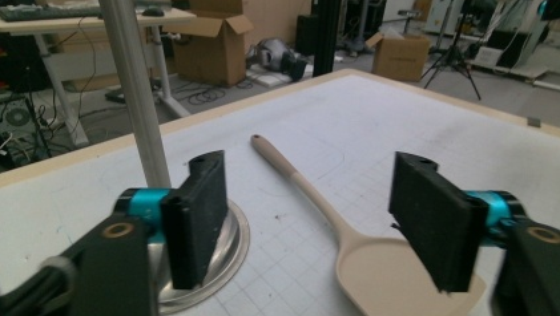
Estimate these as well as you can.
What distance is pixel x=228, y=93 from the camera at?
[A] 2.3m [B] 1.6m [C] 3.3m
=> A
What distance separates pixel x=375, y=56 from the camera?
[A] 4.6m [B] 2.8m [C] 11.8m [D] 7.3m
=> B
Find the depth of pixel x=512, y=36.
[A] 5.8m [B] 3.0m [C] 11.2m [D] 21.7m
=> B
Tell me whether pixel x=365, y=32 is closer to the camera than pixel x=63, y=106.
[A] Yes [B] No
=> B
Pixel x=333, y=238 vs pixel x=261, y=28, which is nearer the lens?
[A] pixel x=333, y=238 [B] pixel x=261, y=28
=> A
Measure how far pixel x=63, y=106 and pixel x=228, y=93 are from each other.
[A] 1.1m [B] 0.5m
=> A
